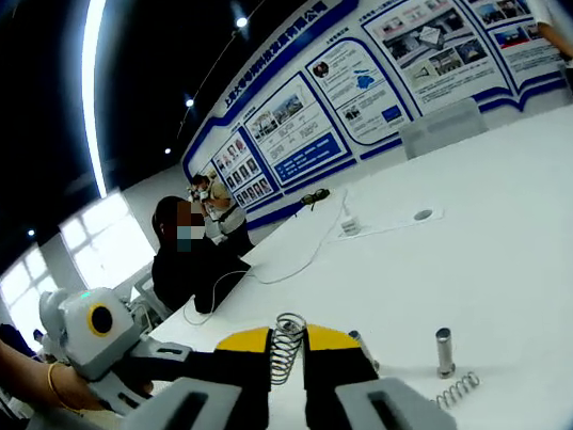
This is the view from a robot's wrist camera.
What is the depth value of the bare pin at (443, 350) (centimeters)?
Around 10.7 centimeters

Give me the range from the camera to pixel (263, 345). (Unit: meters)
Around 0.081 meters

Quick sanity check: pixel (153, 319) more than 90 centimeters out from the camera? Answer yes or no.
Yes

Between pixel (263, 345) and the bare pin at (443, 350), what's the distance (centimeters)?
Around 13.0 centimeters

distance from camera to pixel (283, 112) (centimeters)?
Around 246.5 centimeters

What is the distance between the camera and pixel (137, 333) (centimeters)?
Around 15.3 centimeters

